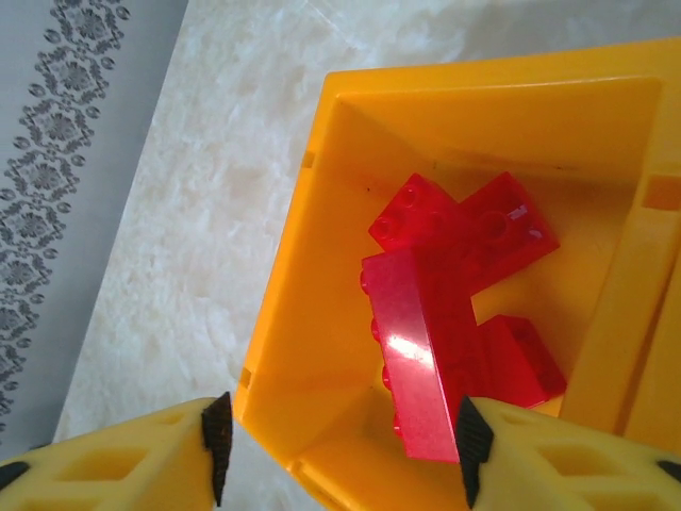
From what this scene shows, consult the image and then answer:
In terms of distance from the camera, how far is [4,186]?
454 millimetres

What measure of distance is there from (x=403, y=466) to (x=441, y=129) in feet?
0.490

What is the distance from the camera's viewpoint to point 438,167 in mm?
197

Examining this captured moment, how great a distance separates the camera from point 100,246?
1.758 ft

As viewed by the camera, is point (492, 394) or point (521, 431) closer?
point (521, 431)

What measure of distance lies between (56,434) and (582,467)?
2.001 feet

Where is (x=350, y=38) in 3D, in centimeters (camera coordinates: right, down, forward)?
(0.7, -14.6, 27.6)

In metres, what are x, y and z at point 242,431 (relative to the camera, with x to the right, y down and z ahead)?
(-0.066, 0.116, 0.281)

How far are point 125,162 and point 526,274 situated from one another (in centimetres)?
51.5

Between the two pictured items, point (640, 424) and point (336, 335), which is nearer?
point (640, 424)

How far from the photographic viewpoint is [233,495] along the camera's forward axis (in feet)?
0.905

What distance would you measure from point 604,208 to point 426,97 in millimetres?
84

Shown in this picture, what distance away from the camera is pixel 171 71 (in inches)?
18.21

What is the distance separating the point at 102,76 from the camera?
0.487m

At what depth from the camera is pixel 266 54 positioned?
34.0 centimetres

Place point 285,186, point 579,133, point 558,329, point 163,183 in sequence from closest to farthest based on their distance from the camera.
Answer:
point 579,133, point 558,329, point 285,186, point 163,183

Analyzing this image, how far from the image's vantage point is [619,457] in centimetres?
6.4
